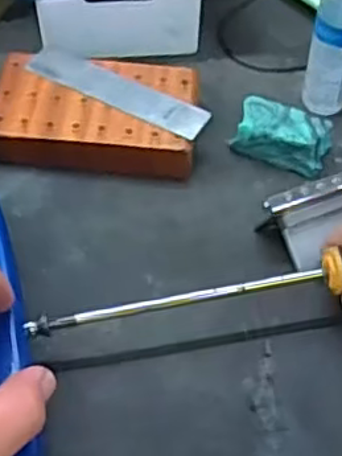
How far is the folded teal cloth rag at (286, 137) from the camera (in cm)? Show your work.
Endpoints: (238, 121), (329, 152)
Physical size ≈ 6.0 cm
Size in pixels = √((329 - 238)² + (152 - 121)²) = 96 px
Focal length ≈ 740 px
Distance from the camera = focal length · physical size / size in pixels = 740 · 6.0 / 96 = 46.2 cm
